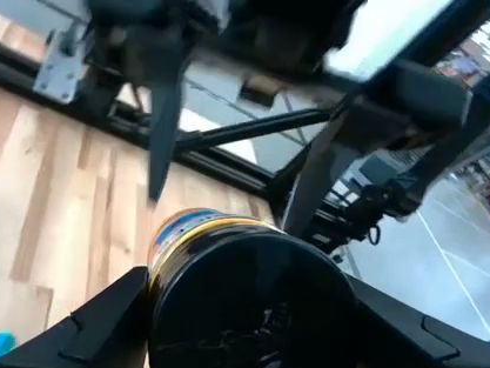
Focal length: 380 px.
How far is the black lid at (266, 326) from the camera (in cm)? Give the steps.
Actual size ≈ 4.2 cm
Endpoints: (152, 326), (353, 326)
Size in the image = 353 - 152 = 201 px
Distance = focal length · actual size / size in the image = 380 · 4.2 / 201 = 7.9 cm
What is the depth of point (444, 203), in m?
4.447
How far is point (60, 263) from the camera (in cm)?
40.4
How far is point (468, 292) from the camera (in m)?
3.386
